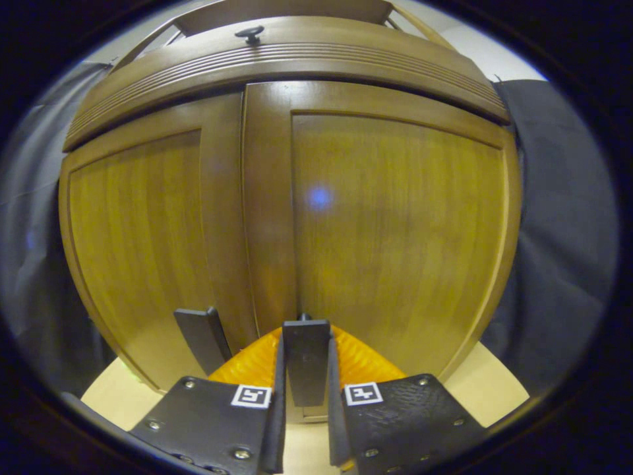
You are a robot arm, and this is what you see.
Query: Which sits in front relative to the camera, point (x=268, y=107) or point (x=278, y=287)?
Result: Point (x=268, y=107)
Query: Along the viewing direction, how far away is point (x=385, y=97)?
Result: 4 inches
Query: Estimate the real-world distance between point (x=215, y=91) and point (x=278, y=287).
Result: 6 inches
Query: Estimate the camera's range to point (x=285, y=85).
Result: 4 inches
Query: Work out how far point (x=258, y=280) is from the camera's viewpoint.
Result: 5 inches
